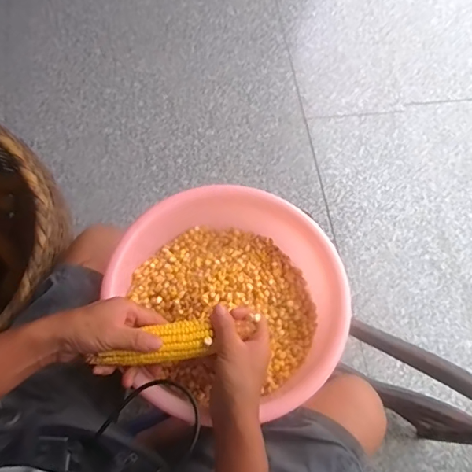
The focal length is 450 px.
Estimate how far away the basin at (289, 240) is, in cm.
62.3
